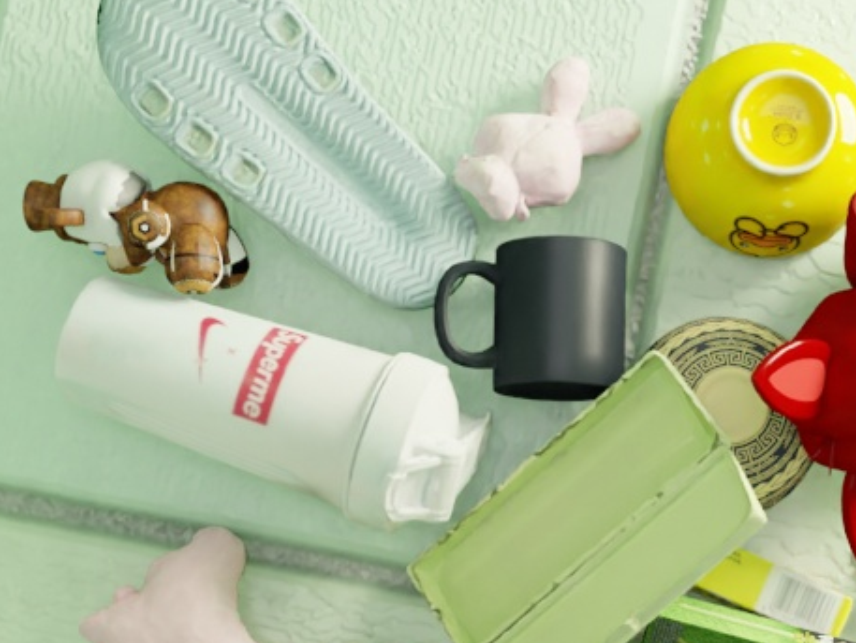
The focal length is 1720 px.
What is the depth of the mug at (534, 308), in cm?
92.2
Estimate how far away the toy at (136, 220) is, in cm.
92.2
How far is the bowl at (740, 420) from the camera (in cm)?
93.0
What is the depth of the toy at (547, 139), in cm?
94.7
